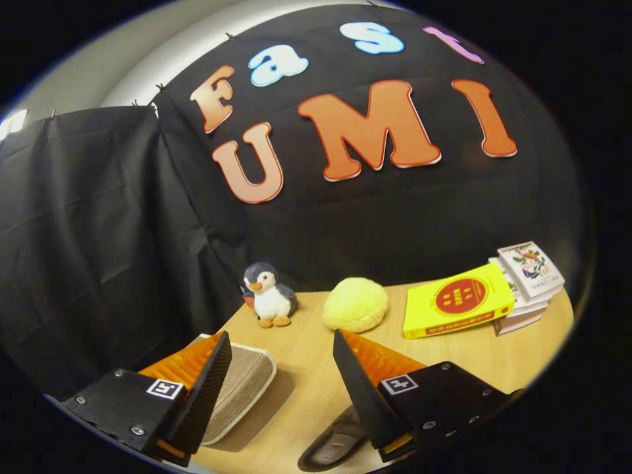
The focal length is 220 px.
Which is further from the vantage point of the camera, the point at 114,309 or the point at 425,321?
the point at 114,309

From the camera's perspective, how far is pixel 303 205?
76.7cm

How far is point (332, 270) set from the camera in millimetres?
830

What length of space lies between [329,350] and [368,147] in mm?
650

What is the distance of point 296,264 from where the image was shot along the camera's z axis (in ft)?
2.936

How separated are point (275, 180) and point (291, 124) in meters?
0.246

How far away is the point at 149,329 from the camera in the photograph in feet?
2.232

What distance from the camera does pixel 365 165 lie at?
24.38 inches

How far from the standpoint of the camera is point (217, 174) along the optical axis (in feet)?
2.835

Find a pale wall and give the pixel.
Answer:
(130,62)

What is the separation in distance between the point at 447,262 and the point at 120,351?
53.25 inches

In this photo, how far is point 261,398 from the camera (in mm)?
253

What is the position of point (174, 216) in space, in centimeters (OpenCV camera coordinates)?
(-71.1, -12.7, 92.8)

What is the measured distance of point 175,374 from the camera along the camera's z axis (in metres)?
0.067

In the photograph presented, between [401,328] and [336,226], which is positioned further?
[336,226]

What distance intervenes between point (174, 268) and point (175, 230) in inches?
9.04

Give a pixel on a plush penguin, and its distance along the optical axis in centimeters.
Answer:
(268, 294), 61.6 centimeters

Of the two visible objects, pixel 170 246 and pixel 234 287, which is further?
pixel 234 287

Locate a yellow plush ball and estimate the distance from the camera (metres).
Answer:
(356,304), 0.487 metres

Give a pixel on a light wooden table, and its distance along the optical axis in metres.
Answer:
(315, 369), 0.416 metres

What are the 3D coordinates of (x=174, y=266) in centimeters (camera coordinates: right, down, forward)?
(-69.8, 16.5, 90.3)
